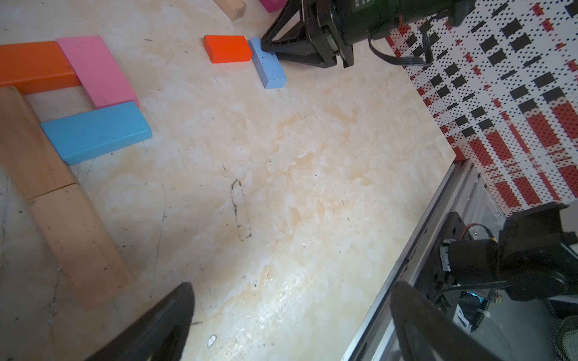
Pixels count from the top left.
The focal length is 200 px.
What depth would a depth sensor at the camera report for pixel (x=312, y=154)? Tell me briefly.
26.7 centimetres, roughly.

What depth would a depth sensor at the camera report for pixel (x=268, y=237)? Tell me briefly.
20.6 centimetres, roughly.

What depth would a depth sensor at the camera report for pixel (x=53, y=42)? Tell me briefly.
15.6 centimetres, roughly.

